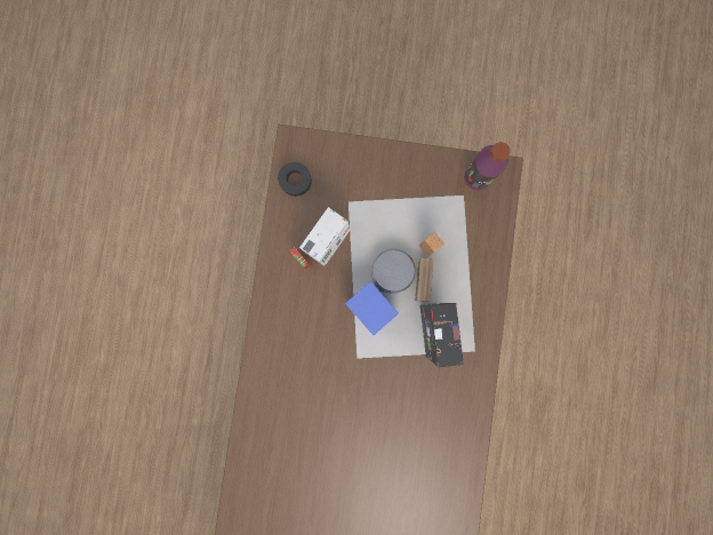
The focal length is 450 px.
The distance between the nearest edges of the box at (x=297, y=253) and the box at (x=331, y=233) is 0.8 cm.
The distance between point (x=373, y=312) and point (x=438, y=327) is 12.9 cm.
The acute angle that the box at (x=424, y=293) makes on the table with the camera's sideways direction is 84 deg.
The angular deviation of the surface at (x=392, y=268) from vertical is 90 deg.
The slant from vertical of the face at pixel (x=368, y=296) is 90 deg.
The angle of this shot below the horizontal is 85 deg.
